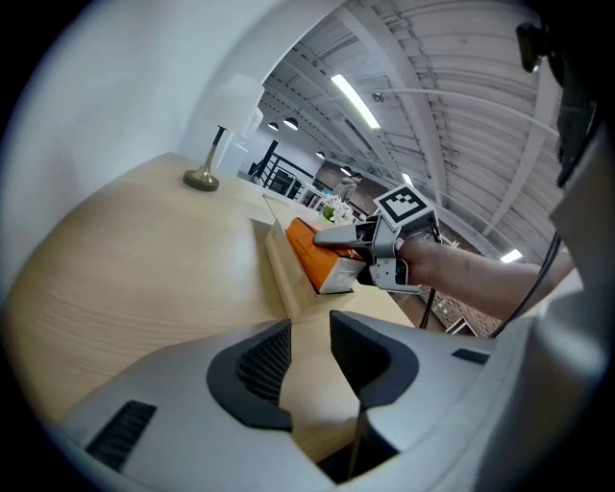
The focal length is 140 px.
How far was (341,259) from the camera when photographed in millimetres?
216

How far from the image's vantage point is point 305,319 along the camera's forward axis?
25.0 cm

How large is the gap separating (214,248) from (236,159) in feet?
5.38

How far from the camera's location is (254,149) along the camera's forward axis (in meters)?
4.75

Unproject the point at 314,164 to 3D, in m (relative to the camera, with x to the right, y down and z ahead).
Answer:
(0.242, -3.383, 5.681)

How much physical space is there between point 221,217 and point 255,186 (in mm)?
471

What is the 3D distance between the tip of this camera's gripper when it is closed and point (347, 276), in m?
0.14

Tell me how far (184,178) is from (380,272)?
60.0 centimetres

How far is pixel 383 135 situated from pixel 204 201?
444.0cm

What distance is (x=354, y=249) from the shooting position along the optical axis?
231 millimetres

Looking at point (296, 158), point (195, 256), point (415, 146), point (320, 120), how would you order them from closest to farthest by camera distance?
point (195, 256)
point (415, 146)
point (320, 120)
point (296, 158)

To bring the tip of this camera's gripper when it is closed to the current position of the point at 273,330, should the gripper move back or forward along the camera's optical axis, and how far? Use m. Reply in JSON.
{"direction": "back", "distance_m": 0.024}

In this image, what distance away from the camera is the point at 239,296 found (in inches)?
8.75

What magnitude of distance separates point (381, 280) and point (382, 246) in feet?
0.15

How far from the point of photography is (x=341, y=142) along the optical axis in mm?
4457

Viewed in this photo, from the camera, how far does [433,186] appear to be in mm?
3334

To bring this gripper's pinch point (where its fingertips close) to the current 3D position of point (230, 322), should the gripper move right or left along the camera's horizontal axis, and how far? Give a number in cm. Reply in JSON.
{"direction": "left", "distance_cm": 12.1}

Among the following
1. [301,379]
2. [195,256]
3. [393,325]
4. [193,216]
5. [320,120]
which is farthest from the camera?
[320,120]

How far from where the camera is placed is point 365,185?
5493mm

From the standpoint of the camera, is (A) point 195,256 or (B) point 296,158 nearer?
(A) point 195,256

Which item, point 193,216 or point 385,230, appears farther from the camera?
point 193,216

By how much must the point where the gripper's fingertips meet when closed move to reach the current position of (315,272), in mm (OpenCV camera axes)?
(3, -7, 125)

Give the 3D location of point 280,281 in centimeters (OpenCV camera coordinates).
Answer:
(-5.7, 7.2, 27.8)

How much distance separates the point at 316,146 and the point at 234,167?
529.1 centimetres

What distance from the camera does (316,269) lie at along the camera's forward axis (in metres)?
0.23

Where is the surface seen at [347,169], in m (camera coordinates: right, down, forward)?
(1.475, -2.885, 5.113)

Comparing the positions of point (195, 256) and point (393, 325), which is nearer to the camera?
point (393, 325)
